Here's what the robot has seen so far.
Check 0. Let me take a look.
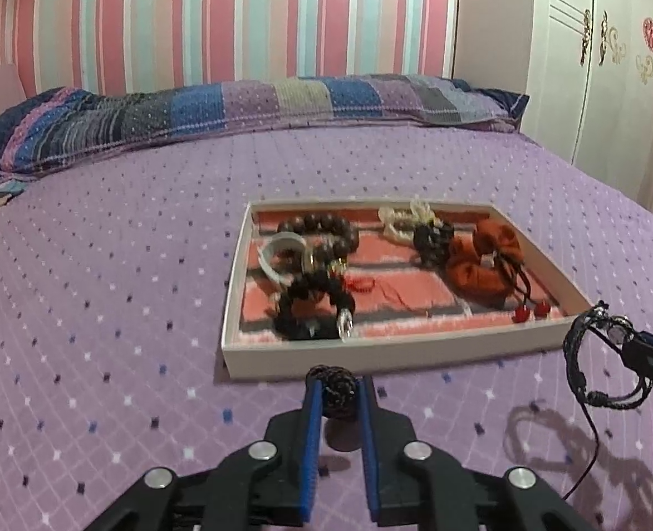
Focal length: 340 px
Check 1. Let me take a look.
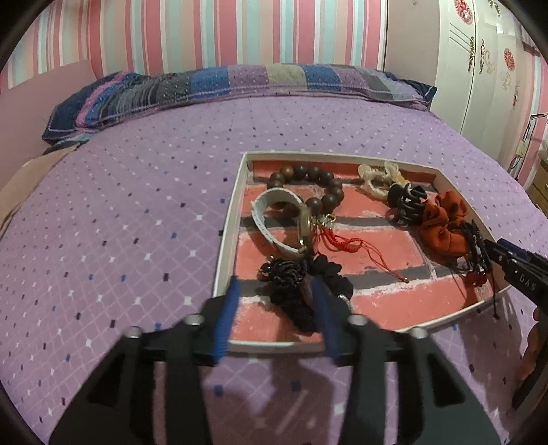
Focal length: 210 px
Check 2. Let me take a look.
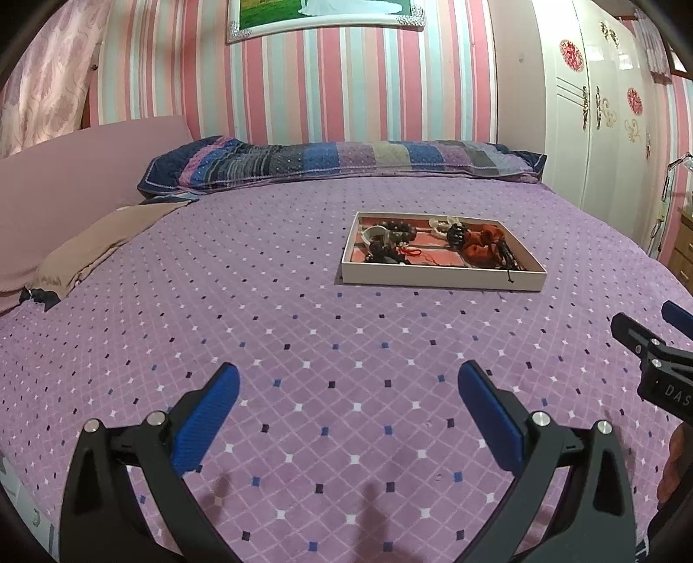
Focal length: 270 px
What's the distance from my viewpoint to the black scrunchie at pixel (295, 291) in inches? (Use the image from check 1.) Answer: 6 inches
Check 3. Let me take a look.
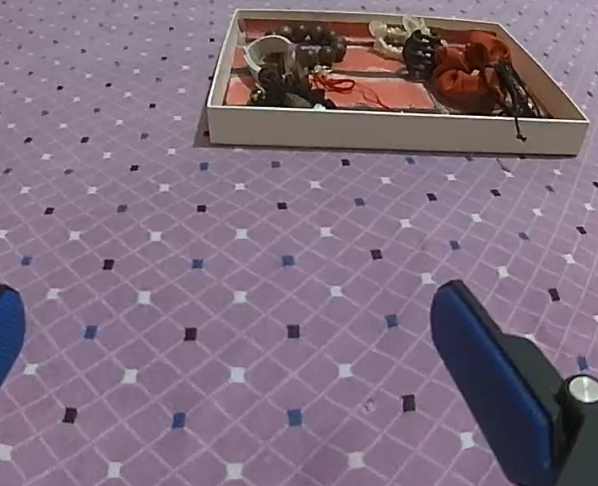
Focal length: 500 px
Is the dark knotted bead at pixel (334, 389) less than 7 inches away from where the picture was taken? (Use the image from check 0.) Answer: Yes
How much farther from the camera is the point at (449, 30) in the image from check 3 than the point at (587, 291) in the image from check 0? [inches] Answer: 9 inches
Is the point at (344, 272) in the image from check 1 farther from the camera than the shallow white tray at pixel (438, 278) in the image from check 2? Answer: No
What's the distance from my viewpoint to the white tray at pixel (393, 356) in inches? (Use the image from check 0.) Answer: 9 inches
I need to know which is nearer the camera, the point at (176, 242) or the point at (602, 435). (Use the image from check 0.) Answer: The point at (602, 435)
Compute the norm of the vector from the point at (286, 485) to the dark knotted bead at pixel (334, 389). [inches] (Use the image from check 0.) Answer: 2 inches
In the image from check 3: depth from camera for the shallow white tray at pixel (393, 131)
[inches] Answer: 15 inches
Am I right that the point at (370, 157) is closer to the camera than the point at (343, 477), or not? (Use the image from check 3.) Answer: No
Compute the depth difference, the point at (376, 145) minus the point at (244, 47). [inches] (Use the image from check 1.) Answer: -26 inches
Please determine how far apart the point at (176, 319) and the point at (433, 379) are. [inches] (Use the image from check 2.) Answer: 14 inches
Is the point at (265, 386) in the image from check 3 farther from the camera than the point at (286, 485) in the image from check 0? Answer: Yes
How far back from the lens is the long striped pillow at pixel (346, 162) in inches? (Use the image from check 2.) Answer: 44 inches
